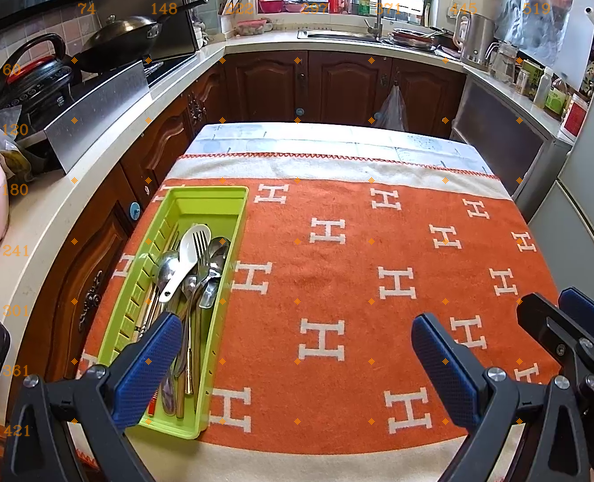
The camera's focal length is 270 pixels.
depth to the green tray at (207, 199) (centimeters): 36.2
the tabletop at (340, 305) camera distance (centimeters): 29.0
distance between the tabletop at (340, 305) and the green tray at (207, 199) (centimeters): 22.6
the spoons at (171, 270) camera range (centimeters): 29.6
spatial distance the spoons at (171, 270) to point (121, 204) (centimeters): 25.3
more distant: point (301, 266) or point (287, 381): point (301, 266)
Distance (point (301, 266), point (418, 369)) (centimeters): 17.9
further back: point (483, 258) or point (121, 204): point (121, 204)
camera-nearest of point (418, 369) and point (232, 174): point (418, 369)
